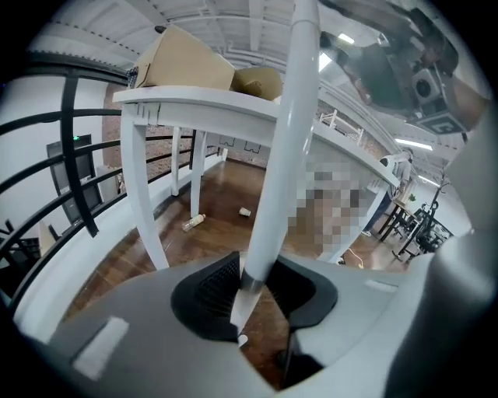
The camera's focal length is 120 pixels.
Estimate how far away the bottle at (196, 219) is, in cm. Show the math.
Real size ≈ 20.8 cm
Opposite edges: (182, 229), (205, 215)
Apparent size = √((205 − 182)² + (229 − 215)²) = 27 px
Depth = focal length × real size / apparent size = 120 × 20.8 / 27 = 92.4 cm
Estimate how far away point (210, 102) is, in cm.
15.8
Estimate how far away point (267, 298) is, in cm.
52.9
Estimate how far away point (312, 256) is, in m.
0.86
